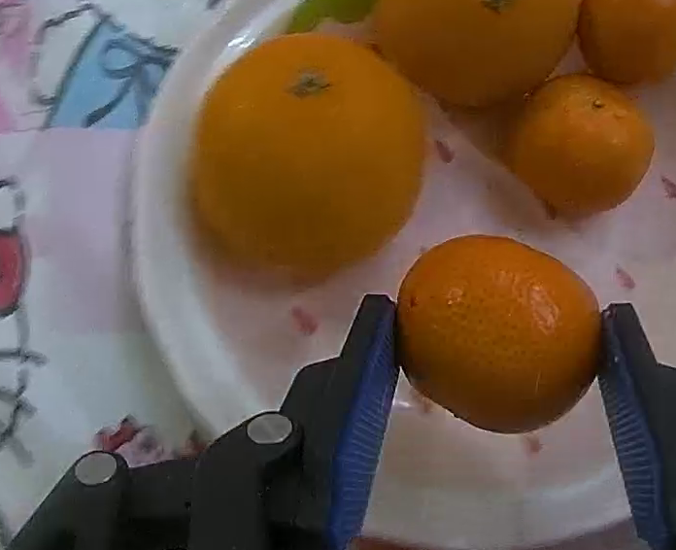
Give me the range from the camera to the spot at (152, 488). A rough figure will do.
As far as I can tell, the spot at (152, 488) is 8 centimetres from the camera.
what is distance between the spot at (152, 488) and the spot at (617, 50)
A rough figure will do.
From the spot at (152, 488) to the spot at (617, 50) it is 16 centimetres.
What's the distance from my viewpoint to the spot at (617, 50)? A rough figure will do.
Seen from the camera, the spot at (617, 50) lies at a depth of 15 centimetres.
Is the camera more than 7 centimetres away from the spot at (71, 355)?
Yes.
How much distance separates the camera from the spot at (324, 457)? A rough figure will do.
Looking through the camera, the spot at (324, 457) is about 8 centimetres away.
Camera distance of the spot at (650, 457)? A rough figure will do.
The estimated depth of the spot at (650, 457) from the camera is 7 centimetres.
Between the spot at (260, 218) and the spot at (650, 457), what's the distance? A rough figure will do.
The distance separating the spot at (260, 218) and the spot at (650, 457) is roughly 10 centimetres.
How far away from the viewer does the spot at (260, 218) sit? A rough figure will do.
The range from the camera to the spot at (260, 218) is 14 centimetres.
